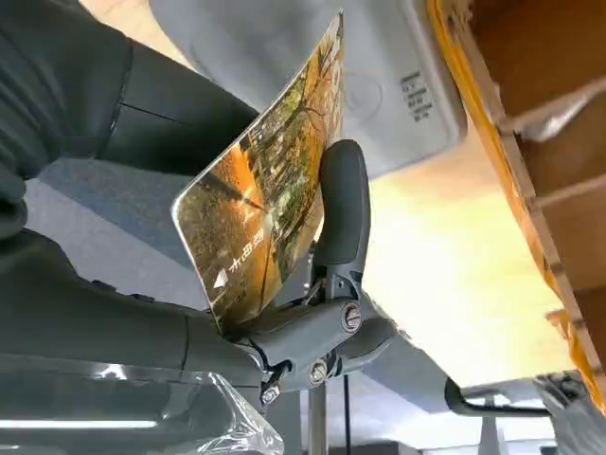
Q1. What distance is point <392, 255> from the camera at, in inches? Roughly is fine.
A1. approx. 12 in

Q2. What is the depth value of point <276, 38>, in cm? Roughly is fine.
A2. approx. 14 cm

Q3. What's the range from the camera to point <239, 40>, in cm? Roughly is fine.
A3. approx. 15 cm

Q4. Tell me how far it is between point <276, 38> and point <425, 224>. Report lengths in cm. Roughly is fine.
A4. approx. 16 cm

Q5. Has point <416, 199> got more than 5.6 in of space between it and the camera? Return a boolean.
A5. true

